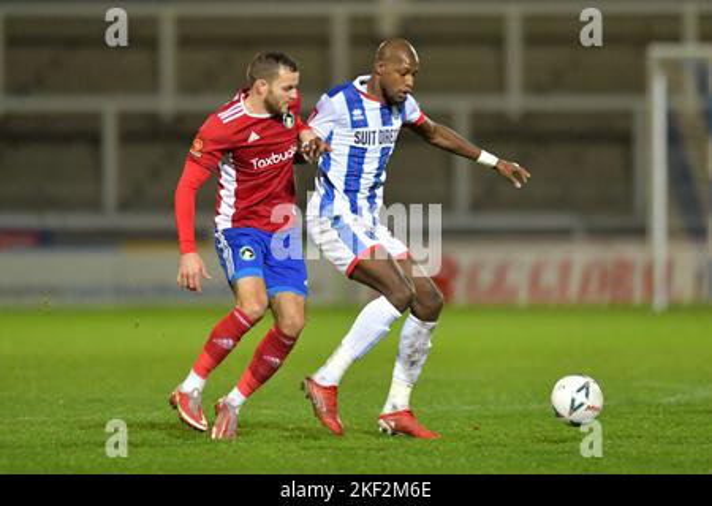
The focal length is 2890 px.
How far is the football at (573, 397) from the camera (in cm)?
1560.2
